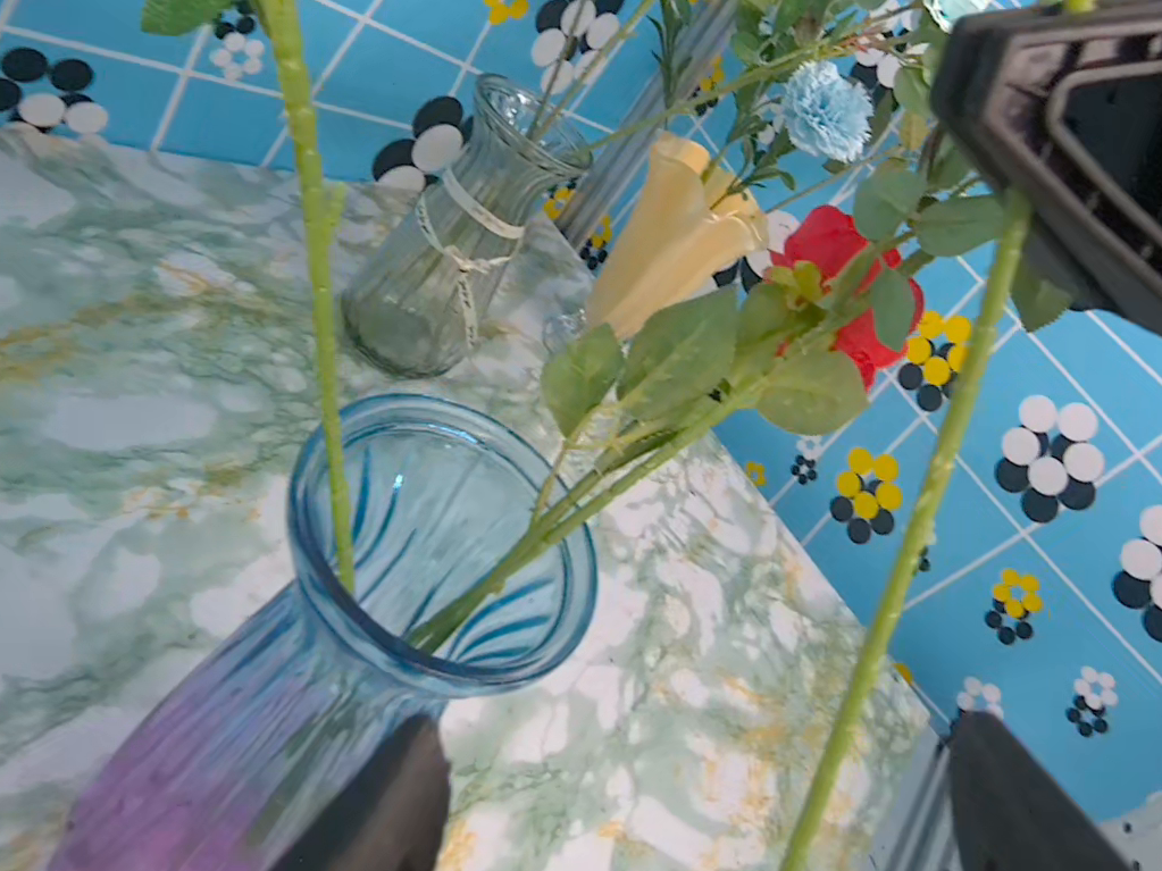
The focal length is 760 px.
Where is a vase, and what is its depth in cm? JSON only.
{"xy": [266, 729], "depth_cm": 24.4}
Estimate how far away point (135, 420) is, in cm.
43.8
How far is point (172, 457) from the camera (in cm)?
43.7
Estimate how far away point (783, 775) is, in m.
0.581
